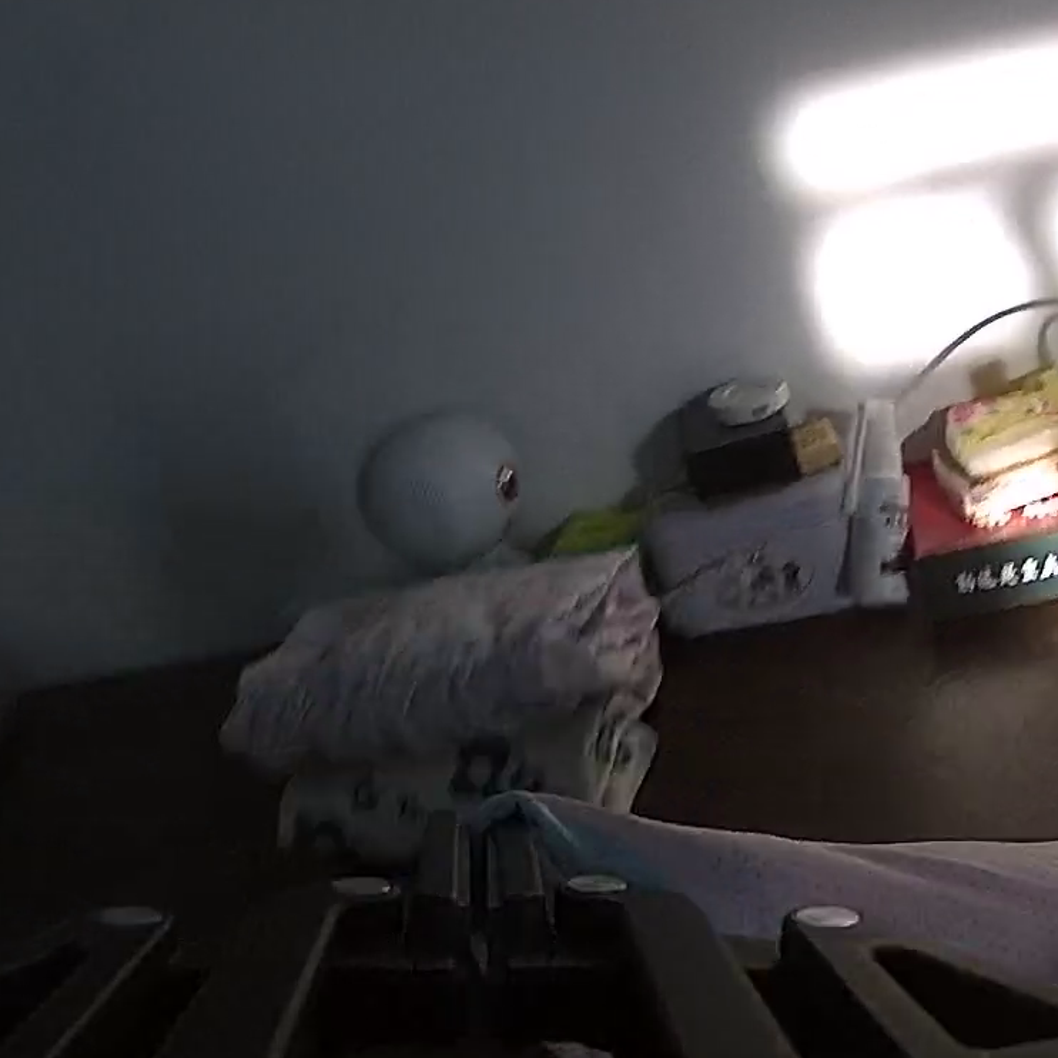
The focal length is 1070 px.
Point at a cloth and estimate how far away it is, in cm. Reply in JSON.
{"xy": [451, 660], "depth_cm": 38.1}
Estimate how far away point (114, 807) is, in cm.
56.6
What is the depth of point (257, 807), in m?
0.51
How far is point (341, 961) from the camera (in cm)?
9.0
